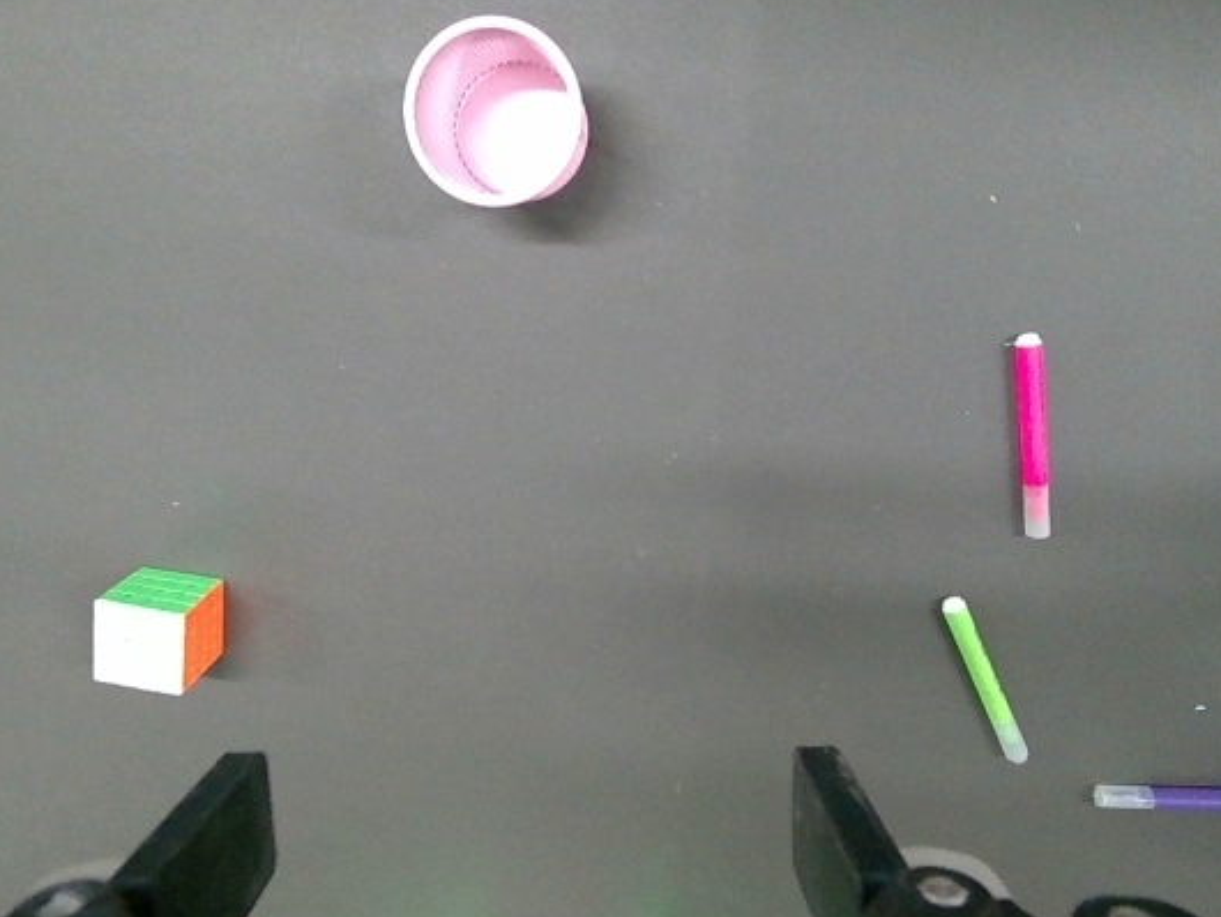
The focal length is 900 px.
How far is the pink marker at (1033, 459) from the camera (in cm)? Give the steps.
Actual size ≈ 13.4 cm
Edge pixels: (1028, 332), (1037, 537)
Apparent size = √((1037 − 1028)² + (537 − 332)²) = 205 px
Distance = focal length × actual size ÷ apparent size = 900 × 13.4 ÷ 205 = 58.8 cm
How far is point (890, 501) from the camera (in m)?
0.583
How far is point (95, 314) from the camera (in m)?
0.585
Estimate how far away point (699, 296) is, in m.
0.557
